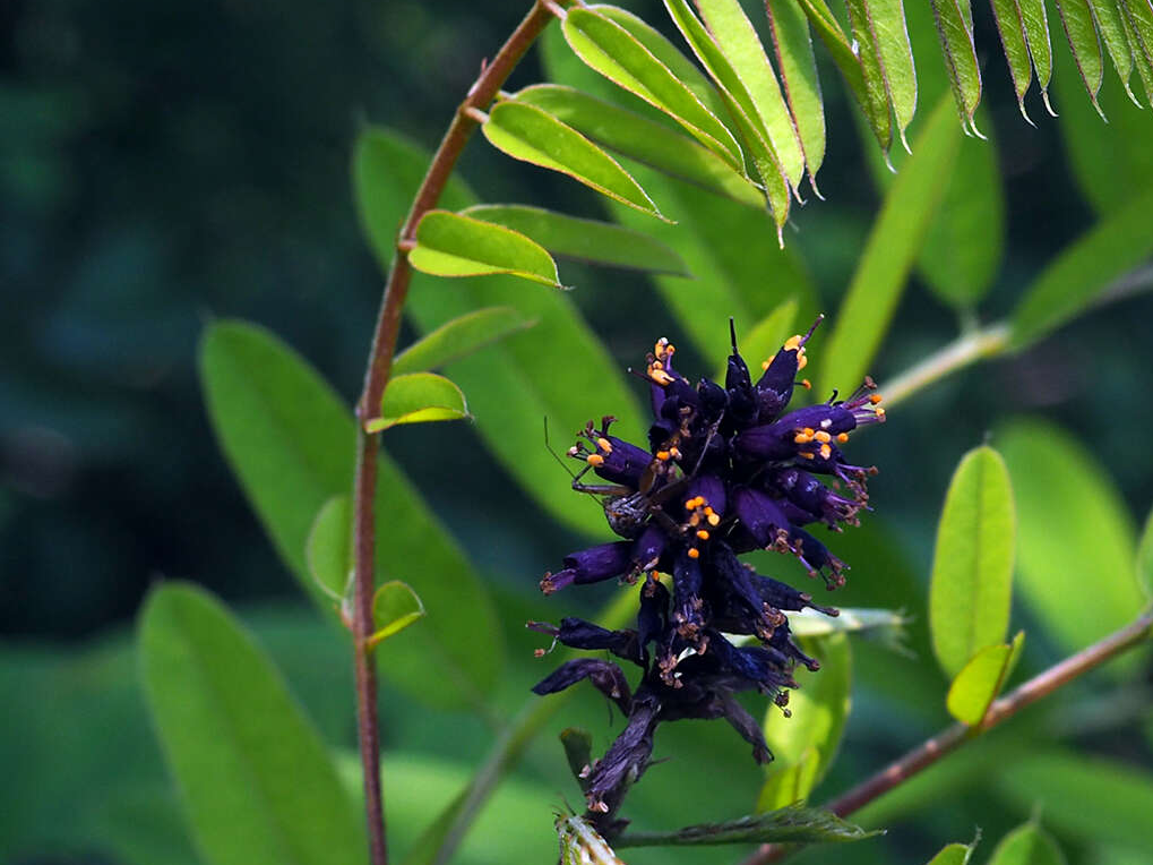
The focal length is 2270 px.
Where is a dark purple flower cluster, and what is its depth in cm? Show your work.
Location: (699, 546)
Opposite edges: (604, 815), (796, 337)
Size in pixels = sqrt((796 - 604)^2 + (815 - 337)^2) = 515 px
Actual size: about 2.6 cm
Depth = focal length * actual size / size in pixels = 2270 * 2.6 / 515 = 11.5 cm
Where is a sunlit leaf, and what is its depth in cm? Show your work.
Location: (317, 472)
Opposite edges: (213, 324), (489, 692)
Size in pixels = sqrt((489 - 213)^2 + (692 - 324)^2) = 460 px
Actual size: about 3.3 cm
Depth = focal length * actual size / size in pixels = 2270 * 3.3 / 460 = 16.3 cm
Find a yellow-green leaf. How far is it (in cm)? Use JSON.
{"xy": [479, 250], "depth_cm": 11.8}
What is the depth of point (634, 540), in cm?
11.5
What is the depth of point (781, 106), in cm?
11.4
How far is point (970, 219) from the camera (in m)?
0.18
